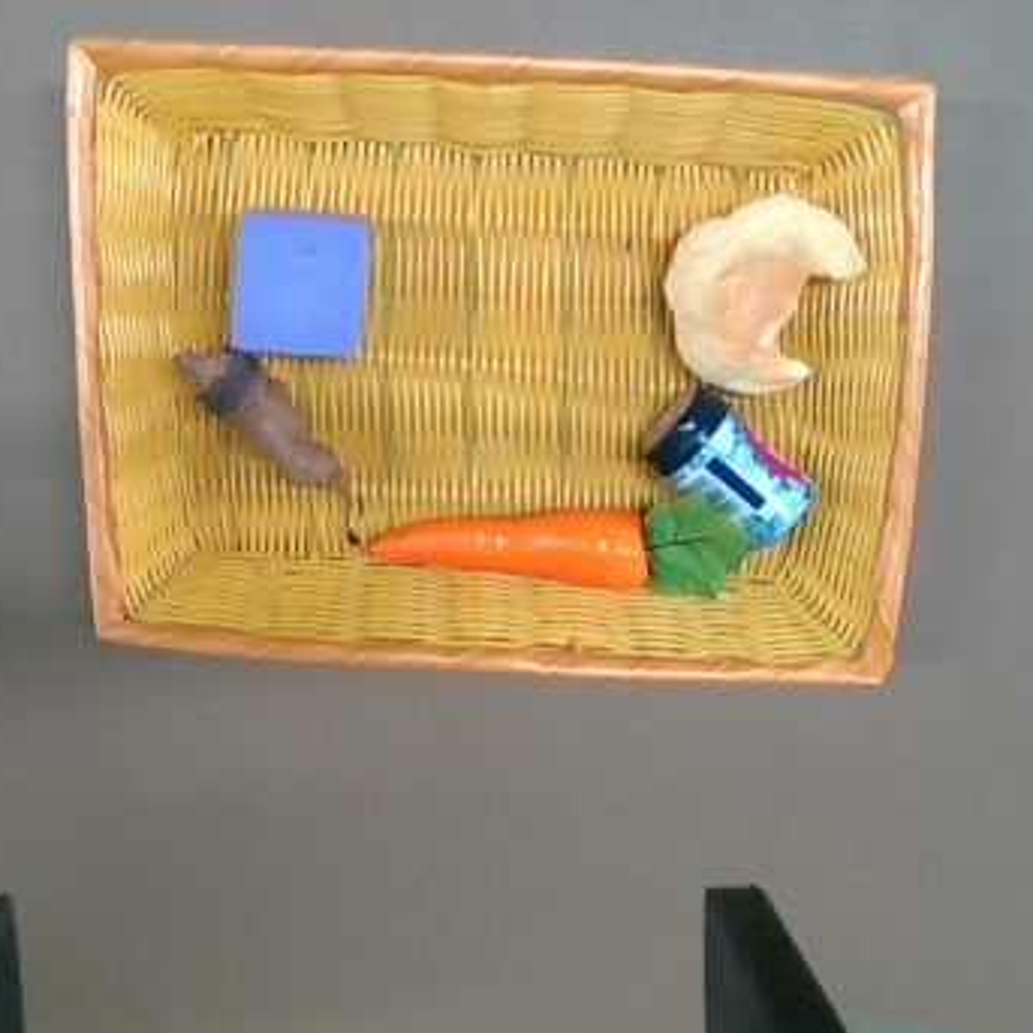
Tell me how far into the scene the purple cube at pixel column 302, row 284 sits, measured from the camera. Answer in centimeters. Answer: About 53.8cm from the camera.
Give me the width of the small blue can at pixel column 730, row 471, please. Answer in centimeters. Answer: Best guess: 3.8cm.
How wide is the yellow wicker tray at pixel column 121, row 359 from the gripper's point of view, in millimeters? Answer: Close to 392mm.
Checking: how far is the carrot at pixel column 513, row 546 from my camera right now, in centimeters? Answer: The depth is 59.8cm.
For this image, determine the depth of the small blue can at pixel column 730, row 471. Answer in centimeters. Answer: The small blue can at pixel column 730, row 471 sits about 56.5cm away.
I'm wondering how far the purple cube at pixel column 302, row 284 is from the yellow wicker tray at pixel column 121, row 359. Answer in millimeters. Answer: I'd say 98mm.
